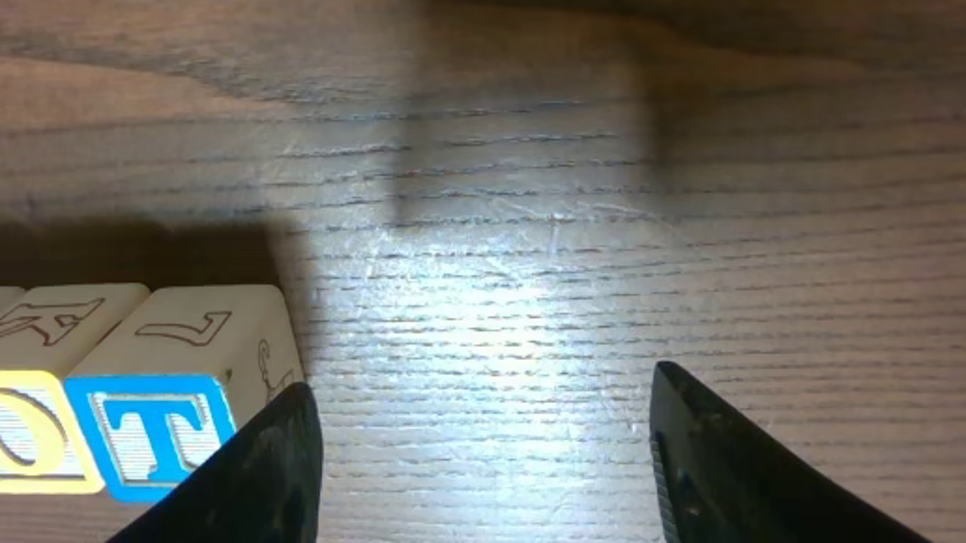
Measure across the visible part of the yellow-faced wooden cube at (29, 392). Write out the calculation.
Physical size ≈ 4.0 cm
Opposite edges: (29, 293), (29, 491)
Size in the image = 491 - 293 = 198 px
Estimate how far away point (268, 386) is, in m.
0.12
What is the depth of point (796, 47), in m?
0.10
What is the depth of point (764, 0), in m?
0.10
